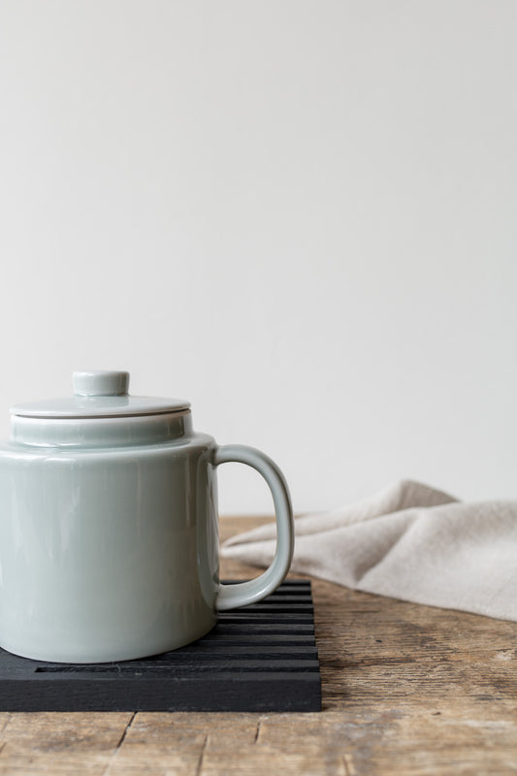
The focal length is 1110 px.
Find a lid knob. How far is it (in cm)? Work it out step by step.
Location: (101, 383)
Edges: (73, 382), (128, 383)
Size in the image = sqrt((128 - 73)^2 + (383 - 382)^2) = 55 px
True size ≈ 2.8 cm
Distance from the camera = focal length * true size / size in the image = 1110 * 2.8 / 55 = 56.5 cm
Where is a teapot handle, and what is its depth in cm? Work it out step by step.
Location: (283, 528)
Edges: (258, 599), (260, 452)
Size in the image = sqrt((260 - 258)^2 + (599 - 452)^2) = 147 px
True size ≈ 7.8 cm
Distance from the camera = focal length * true size / size in the image = 1110 * 7.8 / 147 = 58.9 cm
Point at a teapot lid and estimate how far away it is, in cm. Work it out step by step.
Location: (100, 399)
Edges: (11, 408), (187, 403)
Size in the image = sqrt((187 - 11)^2 + (408 - 403)^2) = 176 px
True size ≈ 9.0 cm
Distance from the camera = focal length * true size / size in the image = 1110 * 9.0 / 176 = 56.8 cm
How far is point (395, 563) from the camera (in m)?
0.740
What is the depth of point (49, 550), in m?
0.540
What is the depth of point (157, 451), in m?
0.549
